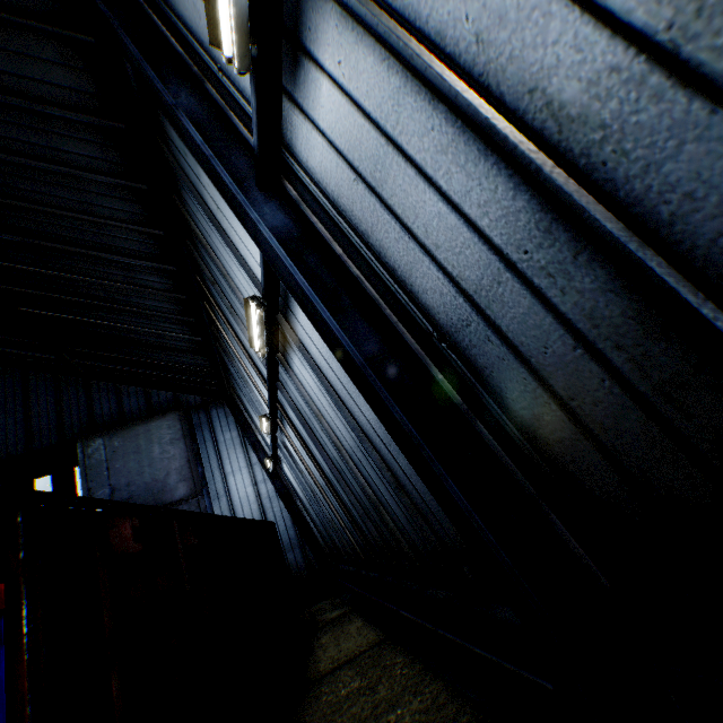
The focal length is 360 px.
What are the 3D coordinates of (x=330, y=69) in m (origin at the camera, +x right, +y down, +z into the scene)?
(-0.22, -2.09, 2.58)

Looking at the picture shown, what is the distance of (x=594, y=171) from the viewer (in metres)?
1.57

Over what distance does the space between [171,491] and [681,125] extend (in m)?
19.3

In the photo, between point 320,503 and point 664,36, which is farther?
point 320,503

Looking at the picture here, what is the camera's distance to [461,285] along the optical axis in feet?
8.20

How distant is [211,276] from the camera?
376 inches

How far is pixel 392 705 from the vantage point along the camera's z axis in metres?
5.32

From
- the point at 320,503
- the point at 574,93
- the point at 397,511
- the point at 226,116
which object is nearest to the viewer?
the point at 574,93

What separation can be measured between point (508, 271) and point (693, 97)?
1011 mm

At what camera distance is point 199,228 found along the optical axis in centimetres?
823

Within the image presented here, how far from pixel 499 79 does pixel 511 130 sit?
0.23 m

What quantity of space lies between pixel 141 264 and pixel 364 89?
11.0m

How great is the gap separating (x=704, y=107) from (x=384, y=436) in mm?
4169

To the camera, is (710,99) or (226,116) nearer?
(710,99)

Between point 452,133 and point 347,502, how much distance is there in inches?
316

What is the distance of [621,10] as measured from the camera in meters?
1.28

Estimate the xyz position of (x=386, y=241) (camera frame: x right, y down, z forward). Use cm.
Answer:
(21, -98, 294)

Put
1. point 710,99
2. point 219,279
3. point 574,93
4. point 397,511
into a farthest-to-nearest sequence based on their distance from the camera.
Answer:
point 219,279, point 397,511, point 574,93, point 710,99

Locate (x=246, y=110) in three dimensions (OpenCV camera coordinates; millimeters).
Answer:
(-1227, -2690, 3869)

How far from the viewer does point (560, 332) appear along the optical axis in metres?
2.05

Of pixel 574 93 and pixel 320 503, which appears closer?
pixel 574 93

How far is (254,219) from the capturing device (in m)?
3.52

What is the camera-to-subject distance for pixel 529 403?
8.14 ft
